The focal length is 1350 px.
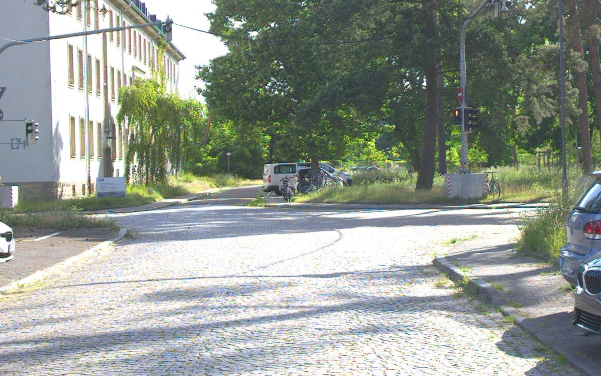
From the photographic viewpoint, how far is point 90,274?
20313 mm

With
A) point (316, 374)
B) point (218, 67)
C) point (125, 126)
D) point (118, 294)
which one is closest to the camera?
point (316, 374)

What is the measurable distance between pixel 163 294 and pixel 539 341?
569 cm

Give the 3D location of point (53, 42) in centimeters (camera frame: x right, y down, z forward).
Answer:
(-1110, -650, 6066)

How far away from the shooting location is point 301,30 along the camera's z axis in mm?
67694

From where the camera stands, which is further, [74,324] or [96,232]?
[96,232]

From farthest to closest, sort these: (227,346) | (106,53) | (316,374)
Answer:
(106,53) > (227,346) > (316,374)

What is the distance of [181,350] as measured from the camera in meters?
11.2

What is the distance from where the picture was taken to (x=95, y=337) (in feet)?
40.4

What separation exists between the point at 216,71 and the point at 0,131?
13.0 m

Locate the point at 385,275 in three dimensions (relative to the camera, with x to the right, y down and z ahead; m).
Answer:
(1.18, 1.20, 18.75)

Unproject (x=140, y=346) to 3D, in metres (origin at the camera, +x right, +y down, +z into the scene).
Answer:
(-1.36, 1.33, 11.46)

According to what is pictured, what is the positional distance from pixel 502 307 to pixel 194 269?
22.0 feet

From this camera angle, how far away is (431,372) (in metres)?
9.97

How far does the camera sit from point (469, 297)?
15.7 meters

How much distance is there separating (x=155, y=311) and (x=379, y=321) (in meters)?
2.66

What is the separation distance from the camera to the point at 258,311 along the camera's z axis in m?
14.0

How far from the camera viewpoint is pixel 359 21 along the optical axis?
54.0m

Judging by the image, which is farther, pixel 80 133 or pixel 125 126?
pixel 125 126

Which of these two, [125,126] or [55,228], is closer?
[55,228]

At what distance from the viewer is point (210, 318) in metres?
13.5

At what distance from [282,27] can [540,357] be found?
6129cm

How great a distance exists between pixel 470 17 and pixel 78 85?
1910cm
